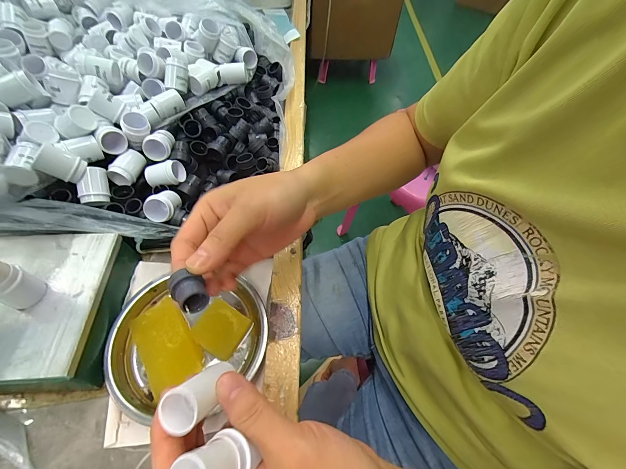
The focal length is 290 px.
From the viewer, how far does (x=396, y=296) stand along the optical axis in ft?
1.085

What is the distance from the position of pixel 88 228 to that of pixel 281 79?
34.0 cm

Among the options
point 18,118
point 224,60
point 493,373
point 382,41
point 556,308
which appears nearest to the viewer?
point 556,308

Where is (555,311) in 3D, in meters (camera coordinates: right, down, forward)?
(0.144, 0.046, 0.171)

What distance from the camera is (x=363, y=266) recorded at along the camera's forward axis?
0.416m

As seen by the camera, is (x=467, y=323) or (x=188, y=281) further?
(x=467, y=323)

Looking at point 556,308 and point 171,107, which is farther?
point 171,107

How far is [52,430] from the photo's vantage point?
22.4cm

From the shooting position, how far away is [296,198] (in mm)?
221

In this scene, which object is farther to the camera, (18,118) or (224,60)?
(224,60)

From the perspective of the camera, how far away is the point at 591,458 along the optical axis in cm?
16.0

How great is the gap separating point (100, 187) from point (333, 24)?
1279 mm

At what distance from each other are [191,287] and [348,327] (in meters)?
0.280

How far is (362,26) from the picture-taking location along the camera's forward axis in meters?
1.338

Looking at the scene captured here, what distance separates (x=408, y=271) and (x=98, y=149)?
35.8 centimetres

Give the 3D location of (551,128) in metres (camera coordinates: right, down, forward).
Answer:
(0.148, -0.065, 0.178)

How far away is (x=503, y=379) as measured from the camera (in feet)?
0.660

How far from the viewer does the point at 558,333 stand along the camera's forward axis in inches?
6.69

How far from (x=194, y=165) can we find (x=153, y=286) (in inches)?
5.69

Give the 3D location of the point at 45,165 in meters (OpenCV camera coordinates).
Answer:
(-0.243, -0.062, 0.260)

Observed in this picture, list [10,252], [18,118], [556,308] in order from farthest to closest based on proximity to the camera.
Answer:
[18,118] → [10,252] → [556,308]

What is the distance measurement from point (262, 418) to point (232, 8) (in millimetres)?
552

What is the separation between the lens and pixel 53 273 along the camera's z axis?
0.804ft
